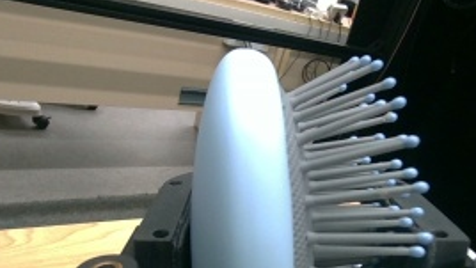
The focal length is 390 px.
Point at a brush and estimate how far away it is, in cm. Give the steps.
Pixel: (304, 233)
Edges: (192, 221), (412, 221)
Apparent size = 412 - 192 = 220 px
Real size ≈ 4.8 cm
Distance from the camera = focal length * real size / apparent size = 390 * 4.8 / 220 = 8.5 cm
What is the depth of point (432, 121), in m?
1.37
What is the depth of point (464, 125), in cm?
126.6
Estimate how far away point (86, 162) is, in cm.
155.7
